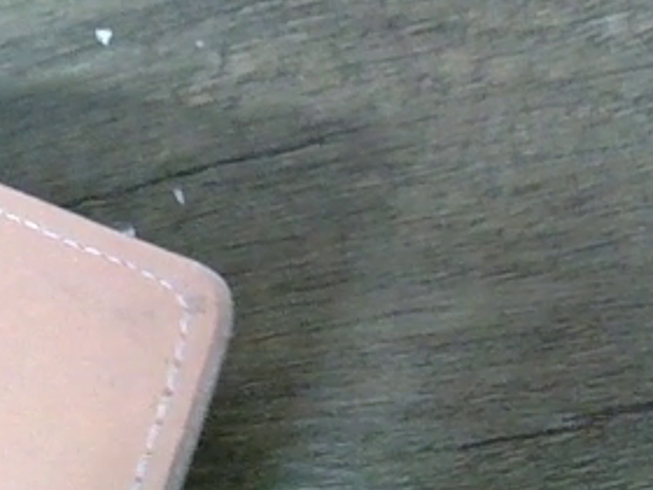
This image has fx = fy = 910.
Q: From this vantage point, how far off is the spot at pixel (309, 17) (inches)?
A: I'd say 4.7 in.
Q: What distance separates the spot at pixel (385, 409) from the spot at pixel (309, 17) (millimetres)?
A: About 52 mm apart.
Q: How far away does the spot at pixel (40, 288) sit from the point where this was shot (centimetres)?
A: I'd estimate 9.7 cm.
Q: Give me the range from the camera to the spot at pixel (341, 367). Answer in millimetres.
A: Its depth is about 116 mm.
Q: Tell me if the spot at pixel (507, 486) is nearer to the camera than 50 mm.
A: No.
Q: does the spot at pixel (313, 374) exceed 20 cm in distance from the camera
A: No.
